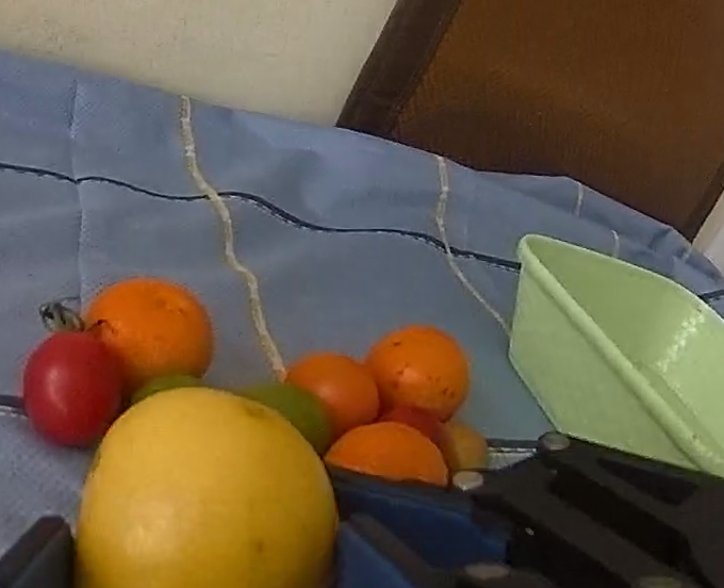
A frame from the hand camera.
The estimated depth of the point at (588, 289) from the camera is 41.4 cm.
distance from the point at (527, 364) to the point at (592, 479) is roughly 19.6 cm
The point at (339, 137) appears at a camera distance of 46.1 cm.
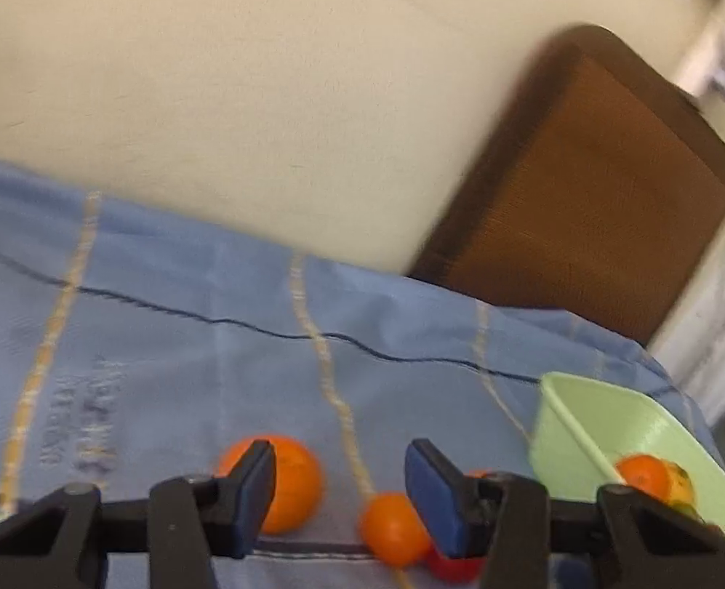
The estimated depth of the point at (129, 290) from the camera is 29.6 cm.
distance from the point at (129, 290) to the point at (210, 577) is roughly 26.1 cm
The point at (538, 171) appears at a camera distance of 42.5 cm.
